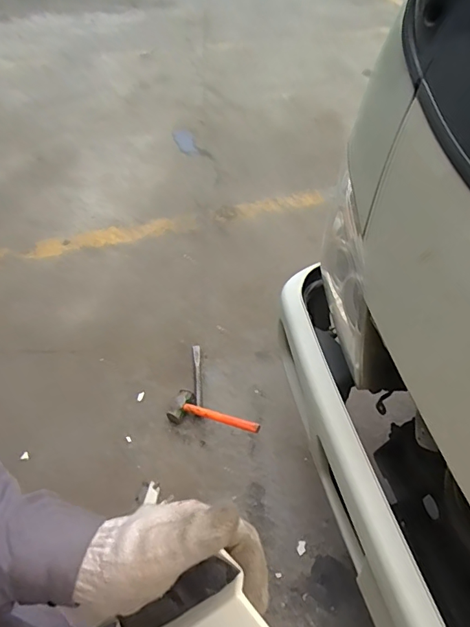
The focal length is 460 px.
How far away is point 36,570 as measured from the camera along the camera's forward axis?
0.999 ft

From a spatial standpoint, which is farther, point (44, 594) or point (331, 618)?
point (331, 618)

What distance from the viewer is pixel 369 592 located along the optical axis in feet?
2.642

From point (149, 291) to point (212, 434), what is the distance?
25.07 inches

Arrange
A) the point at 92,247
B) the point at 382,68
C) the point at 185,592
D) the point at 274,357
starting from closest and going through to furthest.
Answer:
the point at 185,592 → the point at 382,68 → the point at 274,357 → the point at 92,247

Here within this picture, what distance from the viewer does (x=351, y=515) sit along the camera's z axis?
85.2cm

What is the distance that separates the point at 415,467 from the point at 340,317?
34.7 centimetres

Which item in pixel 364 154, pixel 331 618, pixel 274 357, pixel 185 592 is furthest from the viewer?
pixel 274 357

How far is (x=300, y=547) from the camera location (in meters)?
1.322

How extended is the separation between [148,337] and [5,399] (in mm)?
515

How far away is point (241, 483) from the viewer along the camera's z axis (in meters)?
1.450

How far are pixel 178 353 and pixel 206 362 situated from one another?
106mm

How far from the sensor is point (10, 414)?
60.07 inches

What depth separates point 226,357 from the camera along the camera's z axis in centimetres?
173.3

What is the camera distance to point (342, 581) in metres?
1.249

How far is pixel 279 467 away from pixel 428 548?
0.612 m

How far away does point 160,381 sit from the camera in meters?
1.626

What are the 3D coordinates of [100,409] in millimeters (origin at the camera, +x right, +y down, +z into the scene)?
(-457, 323, 1564)

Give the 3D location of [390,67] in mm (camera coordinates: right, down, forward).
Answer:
(239, -379, 711)

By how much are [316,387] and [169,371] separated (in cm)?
76.3

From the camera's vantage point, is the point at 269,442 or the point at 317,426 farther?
the point at 269,442

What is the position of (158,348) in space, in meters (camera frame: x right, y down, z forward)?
(-0.280, 0.129, 1.687)
